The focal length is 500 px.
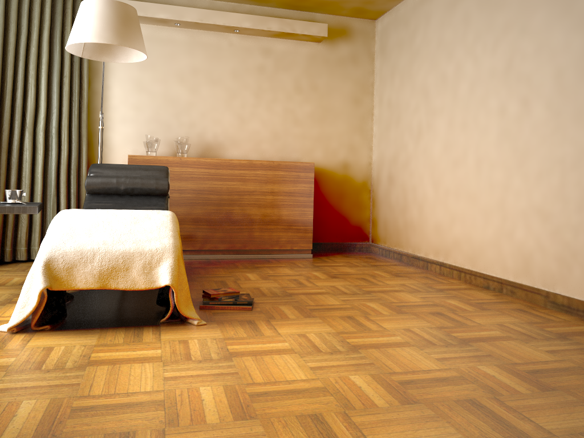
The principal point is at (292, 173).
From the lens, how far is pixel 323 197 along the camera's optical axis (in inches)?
205

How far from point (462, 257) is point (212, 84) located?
280 centimetres

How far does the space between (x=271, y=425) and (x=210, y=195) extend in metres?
3.19

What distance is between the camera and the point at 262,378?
5.70 ft

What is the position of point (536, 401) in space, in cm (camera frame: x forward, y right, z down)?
(161, 78, 73)

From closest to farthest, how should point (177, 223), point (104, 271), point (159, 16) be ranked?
point (104, 271)
point (177, 223)
point (159, 16)

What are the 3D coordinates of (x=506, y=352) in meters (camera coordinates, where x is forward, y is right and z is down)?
(2.09, 0.89, 0.74)

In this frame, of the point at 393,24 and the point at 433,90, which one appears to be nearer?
the point at 433,90

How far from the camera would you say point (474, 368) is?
1.90 meters

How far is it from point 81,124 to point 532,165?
3.58 m

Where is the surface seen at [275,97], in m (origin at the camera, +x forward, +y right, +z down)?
(5.10, -0.17, -0.77)

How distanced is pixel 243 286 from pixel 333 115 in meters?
2.49

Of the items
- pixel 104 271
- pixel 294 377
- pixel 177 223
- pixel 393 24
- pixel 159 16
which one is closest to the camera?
pixel 294 377

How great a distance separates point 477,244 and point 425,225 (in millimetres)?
719

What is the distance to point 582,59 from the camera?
2771 mm

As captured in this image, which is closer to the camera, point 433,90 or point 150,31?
point 433,90

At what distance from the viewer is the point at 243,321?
246 cm

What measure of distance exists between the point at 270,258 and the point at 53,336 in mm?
2619

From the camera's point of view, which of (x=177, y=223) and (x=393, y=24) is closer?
(x=177, y=223)

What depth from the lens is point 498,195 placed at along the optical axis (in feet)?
11.2

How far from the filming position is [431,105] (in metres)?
4.27

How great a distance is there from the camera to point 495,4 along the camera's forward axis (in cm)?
349

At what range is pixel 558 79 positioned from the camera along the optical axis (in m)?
2.93
